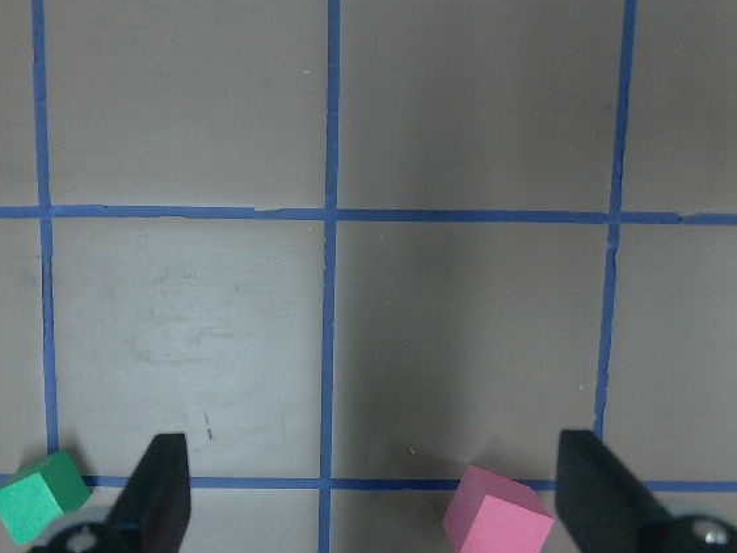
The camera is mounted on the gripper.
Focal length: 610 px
Would a move to the left bring the gripper in line with the green cube at pixel column 47, row 490? Reply YES or NO.
Answer: YES
Would a move to the left bring the gripper in line with the pink cube at pixel column 496, row 520? Reply YES or NO.
Answer: NO
How far forward along the approach axis does the pink cube at pixel column 496, row 520 sit relative to the gripper's fingertips? Measure in inches.
Answer: Around 11.3 in to go.
Up or down in the image to point at the green cube at pixel column 47, row 490?
Answer: Down from the camera's view.
how far in front of the tool tip is the green cube at pixel column 47, row 490, along the approach
Measure in inches.
Answer: Estimated 11.3 in.
